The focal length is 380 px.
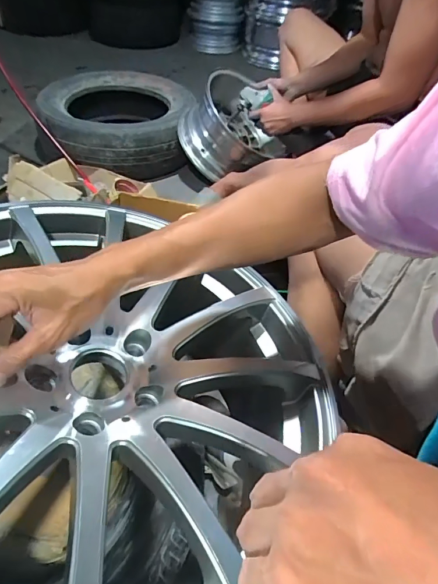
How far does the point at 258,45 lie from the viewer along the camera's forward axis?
2.254 m

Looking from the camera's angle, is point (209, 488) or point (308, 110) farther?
point (308, 110)

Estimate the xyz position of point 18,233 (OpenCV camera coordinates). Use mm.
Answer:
(-255, -74, 468)

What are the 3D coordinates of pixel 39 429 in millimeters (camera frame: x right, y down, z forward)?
(-153, 117, 311)

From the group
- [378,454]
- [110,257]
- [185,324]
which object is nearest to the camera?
[378,454]

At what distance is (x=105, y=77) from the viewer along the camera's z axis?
1417 millimetres

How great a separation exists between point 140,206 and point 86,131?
14.83 inches

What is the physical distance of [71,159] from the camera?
1.207 meters

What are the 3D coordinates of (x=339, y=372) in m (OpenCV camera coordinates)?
(0.168, 0.114, 0.556)

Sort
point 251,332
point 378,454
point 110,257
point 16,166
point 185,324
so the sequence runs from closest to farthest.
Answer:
point 378,454 < point 110,257 < point 185,324 < point 251,332 < point 16,166

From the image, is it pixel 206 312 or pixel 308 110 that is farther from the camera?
pixel 308 110

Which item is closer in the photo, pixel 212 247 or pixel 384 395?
pixel 212 247

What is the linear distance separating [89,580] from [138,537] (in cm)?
23.6

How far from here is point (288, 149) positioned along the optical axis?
1.243 metres

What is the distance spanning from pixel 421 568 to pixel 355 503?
0.030 metres

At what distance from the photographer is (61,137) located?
3.833 ft

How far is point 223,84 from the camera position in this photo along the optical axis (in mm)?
1166

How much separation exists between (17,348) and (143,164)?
102.4cm

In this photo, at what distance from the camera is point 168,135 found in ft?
3.961

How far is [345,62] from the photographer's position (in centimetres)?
103.9

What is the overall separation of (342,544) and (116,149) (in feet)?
3.970

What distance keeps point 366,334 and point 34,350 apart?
0.388 metres

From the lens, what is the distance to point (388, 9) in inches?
37.77
